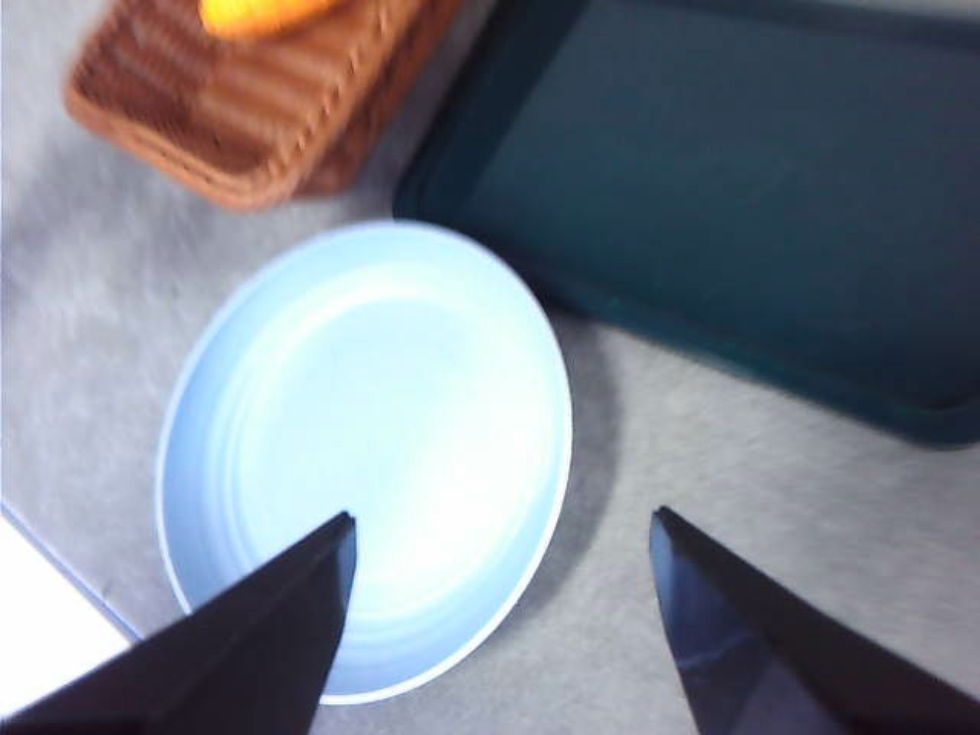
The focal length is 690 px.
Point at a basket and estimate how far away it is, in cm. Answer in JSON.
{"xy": [253, 92], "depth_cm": 39.1}
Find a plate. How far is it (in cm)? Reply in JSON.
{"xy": [369, 450], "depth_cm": 31.0}
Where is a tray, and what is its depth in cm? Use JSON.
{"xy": [735, 184], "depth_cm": 27.9}
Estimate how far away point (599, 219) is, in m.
0.298
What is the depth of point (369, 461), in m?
0.308
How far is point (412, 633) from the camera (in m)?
0.272
